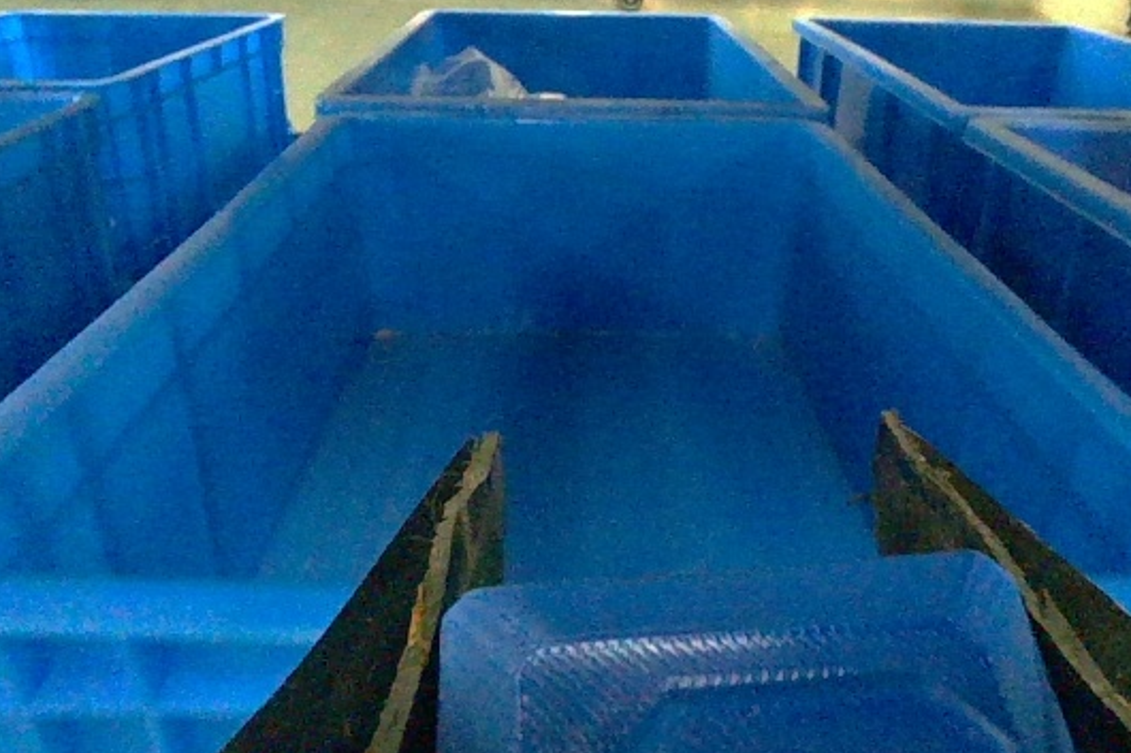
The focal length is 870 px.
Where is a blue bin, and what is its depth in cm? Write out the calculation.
Position in the image: (914, 655)
Endpoints: (442, 660), (1040, 660)
Apparent size = 1040 - 442 = 598 px
Actual size ≈ 4.5 cm
Depth = focal length × actual size / apparent size = 870 × 4.5 / 598 = 6.5 cm
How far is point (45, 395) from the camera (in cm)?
24.2
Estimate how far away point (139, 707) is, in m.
0.180
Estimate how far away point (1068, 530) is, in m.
0.253
